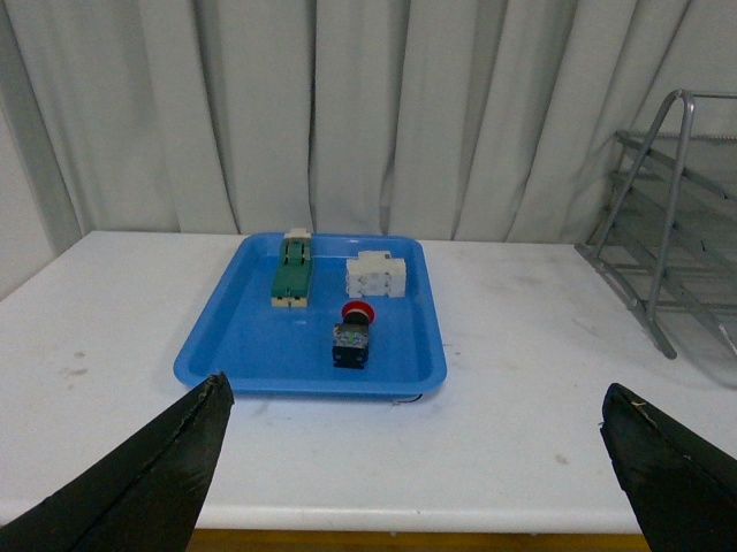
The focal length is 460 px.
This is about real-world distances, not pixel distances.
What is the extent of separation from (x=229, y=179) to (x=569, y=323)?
0.516 meters

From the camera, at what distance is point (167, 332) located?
0.532 metres

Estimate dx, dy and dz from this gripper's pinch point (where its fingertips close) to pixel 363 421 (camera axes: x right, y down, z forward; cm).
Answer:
(-1.3, 10.6, 32.1)

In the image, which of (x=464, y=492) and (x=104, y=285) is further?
(x=104, y=285)

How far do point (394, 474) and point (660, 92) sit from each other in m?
0.604

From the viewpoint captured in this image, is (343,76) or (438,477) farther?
(343,76)

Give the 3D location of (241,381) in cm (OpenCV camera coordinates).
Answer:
(-11.6, 9.0, 42.1)

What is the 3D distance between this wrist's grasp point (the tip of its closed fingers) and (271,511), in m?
0.298

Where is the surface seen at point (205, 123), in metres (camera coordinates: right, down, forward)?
(-0.223, -0.219, 0.627)

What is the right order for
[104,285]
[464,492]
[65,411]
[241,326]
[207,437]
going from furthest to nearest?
1. [104,285]
2. [241,326]
3. [65,411]
4. [464,492]
5. [207,437]

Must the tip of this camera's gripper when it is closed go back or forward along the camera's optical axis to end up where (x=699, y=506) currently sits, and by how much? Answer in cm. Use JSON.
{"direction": "back", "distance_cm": 2.8}

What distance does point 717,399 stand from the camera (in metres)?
0.455

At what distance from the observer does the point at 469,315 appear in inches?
22.71

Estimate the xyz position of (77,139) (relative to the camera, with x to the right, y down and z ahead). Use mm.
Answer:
(-413, -204, 648)

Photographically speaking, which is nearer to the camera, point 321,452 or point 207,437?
point 207,437

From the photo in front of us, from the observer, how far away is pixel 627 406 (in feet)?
0.301

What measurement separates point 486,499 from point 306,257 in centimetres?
38.2

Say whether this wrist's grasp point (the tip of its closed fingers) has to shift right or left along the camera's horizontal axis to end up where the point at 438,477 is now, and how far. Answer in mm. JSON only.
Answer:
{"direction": "right", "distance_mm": 48}

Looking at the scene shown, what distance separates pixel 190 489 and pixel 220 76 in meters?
0.624

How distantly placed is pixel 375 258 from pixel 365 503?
33.3 cm

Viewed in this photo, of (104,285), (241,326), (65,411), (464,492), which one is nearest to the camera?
(464,492)

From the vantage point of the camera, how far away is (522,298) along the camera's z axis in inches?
24.19

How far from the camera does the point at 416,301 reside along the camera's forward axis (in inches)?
22.52

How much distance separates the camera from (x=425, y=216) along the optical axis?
28.35 inches

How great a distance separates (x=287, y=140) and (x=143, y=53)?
0.684 ft

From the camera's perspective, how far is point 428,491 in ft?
1.185

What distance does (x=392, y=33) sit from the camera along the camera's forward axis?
567 millimetres
